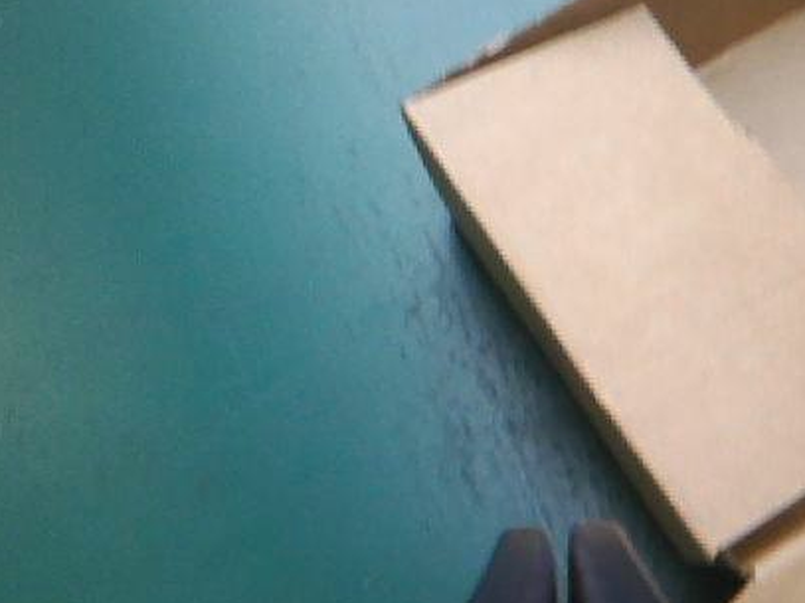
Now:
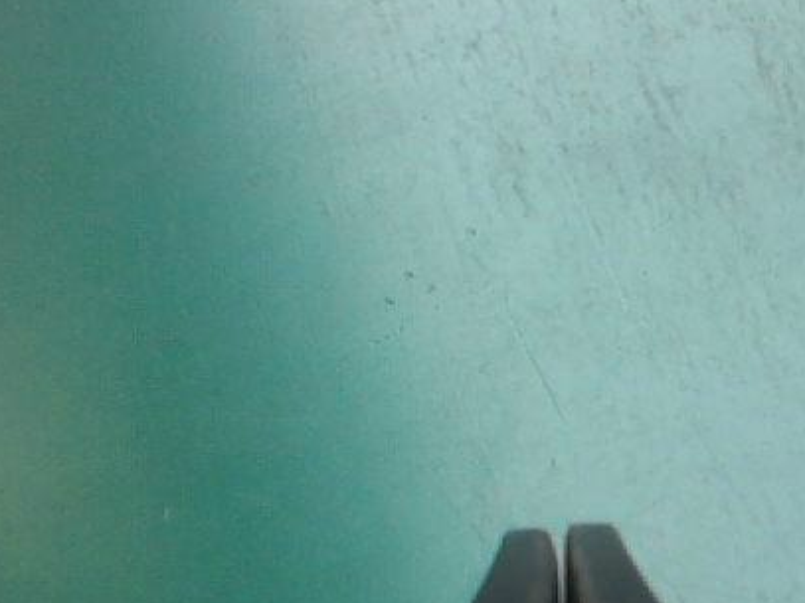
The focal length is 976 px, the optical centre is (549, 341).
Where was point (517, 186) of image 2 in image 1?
[462, 484]
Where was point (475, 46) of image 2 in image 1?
[410, 318]
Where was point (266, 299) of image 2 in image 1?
out of view
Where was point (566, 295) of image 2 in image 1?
out of view
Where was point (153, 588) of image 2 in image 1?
out of view
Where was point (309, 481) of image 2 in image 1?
out of view
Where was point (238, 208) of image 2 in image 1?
[193, 529]
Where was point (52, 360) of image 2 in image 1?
out of view
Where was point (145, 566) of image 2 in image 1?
out of view
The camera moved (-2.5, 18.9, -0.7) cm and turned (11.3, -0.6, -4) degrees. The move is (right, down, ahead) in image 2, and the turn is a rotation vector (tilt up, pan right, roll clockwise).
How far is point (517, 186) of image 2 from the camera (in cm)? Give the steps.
Same point in image 1: (462, 484)
Lens distortion: small
Corrected for the turn = (462, 484) rotated by (-11.3, 0.6, 4) degrees = (451, 682)
Parallax in y = 682 − 186 = 496 px
Pixels from centre = 682 − 341 = 341 px
Depth = (focal length × move down − pixels from centre × move ahead) / parallax = (976 × 18.9 − 341 × (-0.7)) / 496 = (18446.4 − (-238.7)) / 496 = 18685.1 / 496 = 37.7 cm
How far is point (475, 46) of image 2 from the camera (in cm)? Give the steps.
Same point in image 1: (410, 318)
Lens distortion: small
Corrected for the turn = (410, 318) rotated by (-11.3, 0.6, 4) degrees = (414, 502)
Parallax in y = 502 − 46 = 456 px
Pixels from centre = 502 − 341 = 161 px
Depth = (focal length × move down − pixels from centre × move ahead) / parallax = (976 × 18.9 − 161 × (-0.7)) / 456 = (18446.4 − (-112.7)) / 456 = 18559.1 / 456 = 40.7 cm
